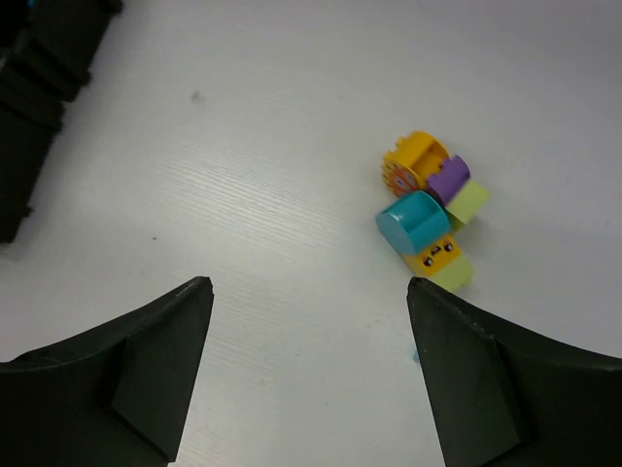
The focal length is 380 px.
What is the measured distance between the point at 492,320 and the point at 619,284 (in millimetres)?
287

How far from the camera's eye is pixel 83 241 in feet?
1.16

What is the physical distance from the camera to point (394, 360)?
0.30 meters

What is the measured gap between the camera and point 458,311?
103mm

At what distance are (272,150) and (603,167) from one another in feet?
0.94

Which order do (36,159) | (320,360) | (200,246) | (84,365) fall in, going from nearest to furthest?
(84,365) < (320,360) < (200,246) < (36,159)

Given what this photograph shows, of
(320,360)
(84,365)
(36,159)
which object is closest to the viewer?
(84,365)

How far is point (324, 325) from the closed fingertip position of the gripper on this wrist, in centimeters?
17.5

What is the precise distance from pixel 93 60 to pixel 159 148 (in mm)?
135

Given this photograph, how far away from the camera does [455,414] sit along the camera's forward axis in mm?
100

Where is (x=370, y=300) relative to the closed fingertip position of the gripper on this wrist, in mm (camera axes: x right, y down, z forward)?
(52, 35, 167)

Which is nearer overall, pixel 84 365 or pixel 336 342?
pixel 84 365

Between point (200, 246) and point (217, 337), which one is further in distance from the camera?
point (200, 246)

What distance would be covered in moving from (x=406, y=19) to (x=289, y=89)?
13.7 cm

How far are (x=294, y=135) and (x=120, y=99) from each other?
18.6cm

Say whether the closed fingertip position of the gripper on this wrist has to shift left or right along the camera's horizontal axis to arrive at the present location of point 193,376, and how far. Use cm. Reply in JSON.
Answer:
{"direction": "left", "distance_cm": 3.9}

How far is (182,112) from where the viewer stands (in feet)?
1.23

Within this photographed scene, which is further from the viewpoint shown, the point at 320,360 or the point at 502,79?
the point at 502,79

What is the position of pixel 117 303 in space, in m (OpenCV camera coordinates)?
(-0.168, 0.063, 0.335)

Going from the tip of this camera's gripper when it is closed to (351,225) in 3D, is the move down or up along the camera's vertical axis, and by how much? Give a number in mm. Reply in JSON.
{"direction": "up", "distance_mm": 27}

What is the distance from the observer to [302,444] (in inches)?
11.60

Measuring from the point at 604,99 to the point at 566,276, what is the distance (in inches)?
6.58

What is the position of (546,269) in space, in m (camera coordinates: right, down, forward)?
(0.194, 0.030, 0.309)

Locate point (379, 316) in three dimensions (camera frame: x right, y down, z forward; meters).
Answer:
(0.059, 0.069, 0.312)

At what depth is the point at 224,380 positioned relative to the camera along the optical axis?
311 millimetres

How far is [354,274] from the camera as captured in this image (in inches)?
12.68

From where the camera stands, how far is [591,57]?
0.35 metres
